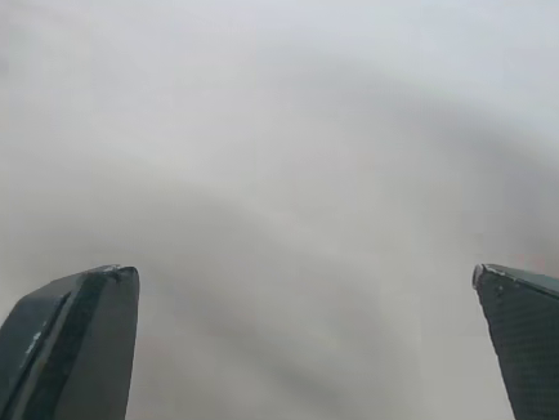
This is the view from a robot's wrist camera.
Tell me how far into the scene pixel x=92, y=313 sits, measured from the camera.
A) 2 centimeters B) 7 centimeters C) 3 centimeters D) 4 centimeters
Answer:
B
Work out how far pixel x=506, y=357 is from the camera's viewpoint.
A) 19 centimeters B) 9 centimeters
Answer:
B
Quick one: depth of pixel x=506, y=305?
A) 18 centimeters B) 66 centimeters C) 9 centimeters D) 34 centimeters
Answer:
C
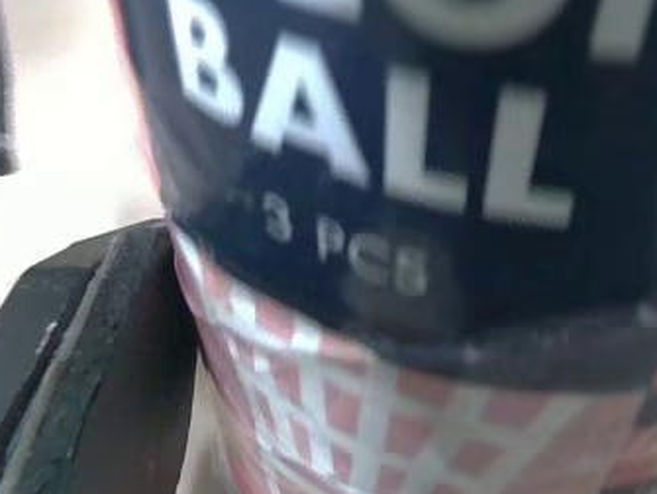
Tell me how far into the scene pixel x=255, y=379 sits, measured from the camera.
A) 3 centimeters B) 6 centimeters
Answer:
B
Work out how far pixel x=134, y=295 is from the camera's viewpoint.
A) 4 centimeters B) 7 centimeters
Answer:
B
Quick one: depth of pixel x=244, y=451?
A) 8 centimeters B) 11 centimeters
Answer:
A
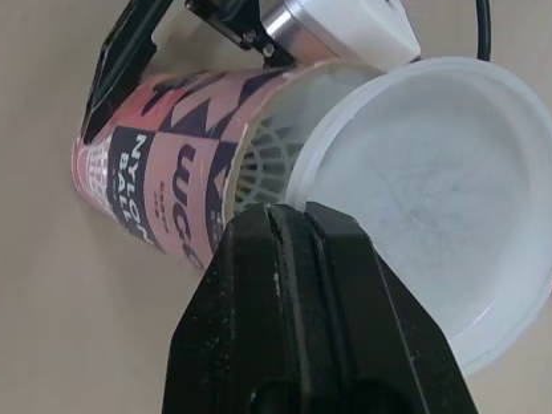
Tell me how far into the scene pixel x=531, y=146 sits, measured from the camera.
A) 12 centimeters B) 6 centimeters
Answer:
A
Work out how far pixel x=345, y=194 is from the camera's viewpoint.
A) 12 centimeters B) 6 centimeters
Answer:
A
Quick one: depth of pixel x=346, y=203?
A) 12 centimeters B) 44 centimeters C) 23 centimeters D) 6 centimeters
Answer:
A
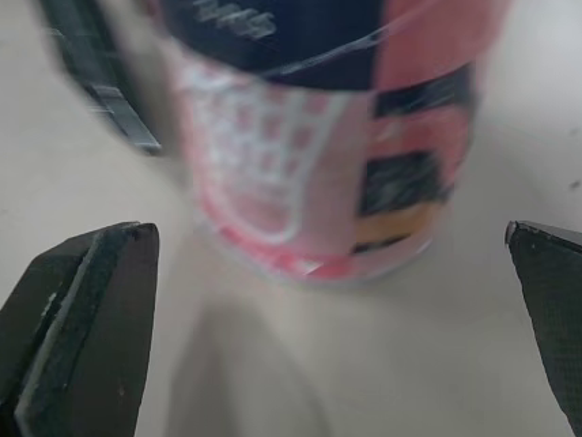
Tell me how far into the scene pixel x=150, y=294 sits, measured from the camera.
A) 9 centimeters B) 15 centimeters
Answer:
A
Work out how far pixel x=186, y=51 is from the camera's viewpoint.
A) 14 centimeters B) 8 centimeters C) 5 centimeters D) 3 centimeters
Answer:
B
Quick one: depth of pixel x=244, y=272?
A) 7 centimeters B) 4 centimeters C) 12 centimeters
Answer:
C
